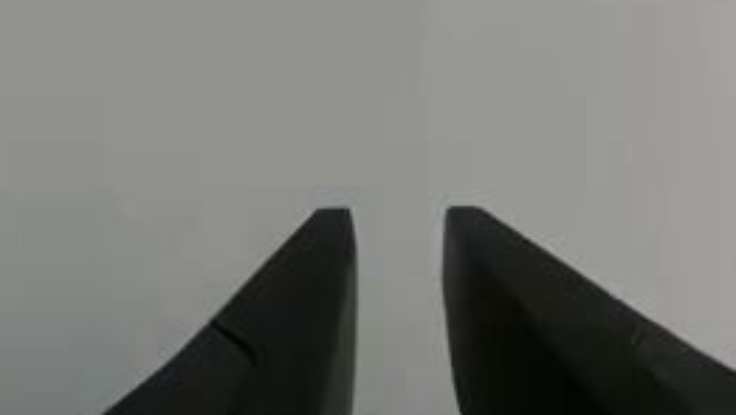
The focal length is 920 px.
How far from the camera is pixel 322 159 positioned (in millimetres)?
280

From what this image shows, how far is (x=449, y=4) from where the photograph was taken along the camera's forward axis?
0.301 meters

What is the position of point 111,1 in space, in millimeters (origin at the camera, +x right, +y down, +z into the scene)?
(-82, -66, 285)

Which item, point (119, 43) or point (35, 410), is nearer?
point (35, 410)

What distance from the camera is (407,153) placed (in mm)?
285

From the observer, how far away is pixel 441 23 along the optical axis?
0.299 m

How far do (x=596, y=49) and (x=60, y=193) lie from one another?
0.582 feet

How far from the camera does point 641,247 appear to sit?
0.943ft

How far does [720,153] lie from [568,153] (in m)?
0.051

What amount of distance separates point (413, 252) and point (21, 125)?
0.123 m

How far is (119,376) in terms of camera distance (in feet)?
0.835

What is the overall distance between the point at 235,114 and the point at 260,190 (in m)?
0.026

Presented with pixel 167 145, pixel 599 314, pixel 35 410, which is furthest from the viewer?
pixel 167 145

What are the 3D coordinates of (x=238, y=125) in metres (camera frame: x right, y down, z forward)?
(-0.040, -0.025, 0.279)

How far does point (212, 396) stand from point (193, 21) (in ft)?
0.781

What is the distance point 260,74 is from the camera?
0.285 m

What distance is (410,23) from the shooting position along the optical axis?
11.71 inches

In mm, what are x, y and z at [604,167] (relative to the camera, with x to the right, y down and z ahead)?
(74, -13, 293)

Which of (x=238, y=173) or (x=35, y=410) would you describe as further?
(x=238, y=173)

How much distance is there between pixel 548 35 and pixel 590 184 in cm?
5.2

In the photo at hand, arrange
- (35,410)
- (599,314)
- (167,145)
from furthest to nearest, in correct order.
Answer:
(167,145)
(35,410)
(599,314)

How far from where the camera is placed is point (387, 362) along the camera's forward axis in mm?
266
